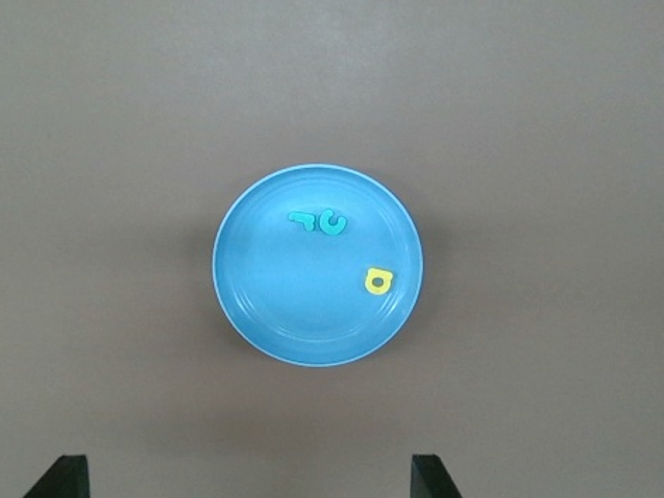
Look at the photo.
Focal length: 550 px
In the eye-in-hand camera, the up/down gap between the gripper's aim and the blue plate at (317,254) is 3.5 cm up.
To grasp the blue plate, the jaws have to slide right.
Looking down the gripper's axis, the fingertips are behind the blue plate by 37.3 cm.
